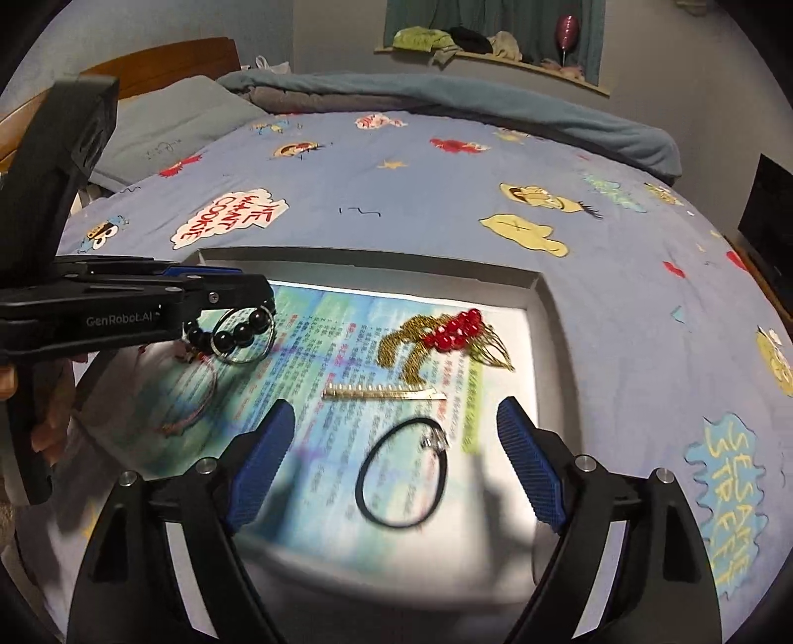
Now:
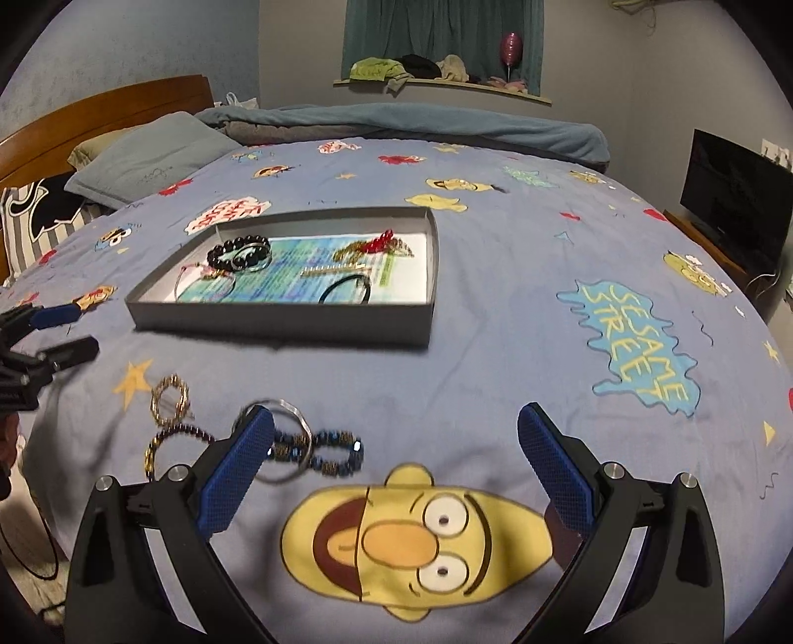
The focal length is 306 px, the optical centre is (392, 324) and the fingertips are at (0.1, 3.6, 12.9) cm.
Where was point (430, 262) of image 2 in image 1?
[548, 398]
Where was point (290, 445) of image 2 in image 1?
out of view
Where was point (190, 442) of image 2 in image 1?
out of view
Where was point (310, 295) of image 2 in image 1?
[340, 456]
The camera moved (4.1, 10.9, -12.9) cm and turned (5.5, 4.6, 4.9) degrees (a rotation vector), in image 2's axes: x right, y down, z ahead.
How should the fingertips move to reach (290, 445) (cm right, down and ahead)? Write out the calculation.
Same point in image 1: out of view, so can't triangulate
Estimated depth ≈ 15.4 cm
Right of the camera ≈ -5.7 cm
Down from the camera ≈ 6.7 cm
Offset = (right, down, depth) - fingertips = (-5.7, 6.7, 15.4) - (0.1, 3.6, 12.9) = (-5.8, 3.1, 2.5) cm
Between the fingers? no
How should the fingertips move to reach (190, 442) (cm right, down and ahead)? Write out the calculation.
Same point in image 1: out of view, so can't triangulate
Estimated depth ≈ 15.5 cm
Right of the camera ≈ -13.0 cm
Down from the camera ≈ 7.6 cm
Offset = (right, down, depth) - fingertips = (-13.0, 7.6, 15.5) - (0.1, 3.6, 12.9) = (-13.1, 4.0, 2.6) cm
Between the fingers? no
